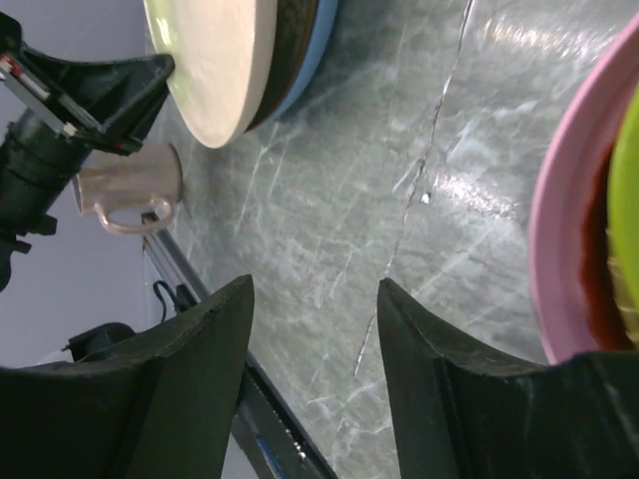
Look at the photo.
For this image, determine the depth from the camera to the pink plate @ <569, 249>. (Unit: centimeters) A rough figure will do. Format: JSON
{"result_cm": 13}

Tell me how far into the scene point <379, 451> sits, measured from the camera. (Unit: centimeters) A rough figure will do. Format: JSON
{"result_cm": 28}

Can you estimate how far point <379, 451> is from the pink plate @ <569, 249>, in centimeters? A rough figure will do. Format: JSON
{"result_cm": 21}

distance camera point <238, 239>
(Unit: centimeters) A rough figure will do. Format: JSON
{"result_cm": 40}

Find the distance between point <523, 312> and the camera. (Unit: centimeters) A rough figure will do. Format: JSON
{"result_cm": 18}

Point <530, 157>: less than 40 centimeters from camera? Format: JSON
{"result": true}

